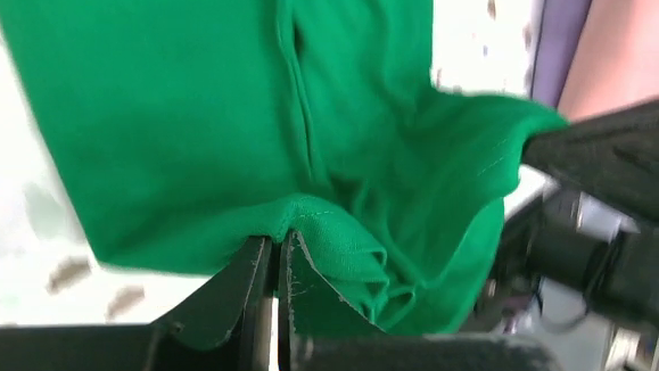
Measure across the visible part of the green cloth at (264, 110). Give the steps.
Real size ≈ 21.7 cm
Opposite edges: (33, 110), (548, 110)
Size in pixels = 548 − 33 = 515 px
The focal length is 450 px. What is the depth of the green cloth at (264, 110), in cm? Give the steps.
Distance from the camera = focal length × real size / size in pixels = 450 × 21.7 / 515 = 19.0 cm
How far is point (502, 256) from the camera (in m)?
0.41
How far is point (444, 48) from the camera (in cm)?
30.3
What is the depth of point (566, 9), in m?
0.36
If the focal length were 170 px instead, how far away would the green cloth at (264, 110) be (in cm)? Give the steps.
Distance from the camera = focal length × real size / size in pixels = 170 × 21.7 / 515 = 7.2 cm
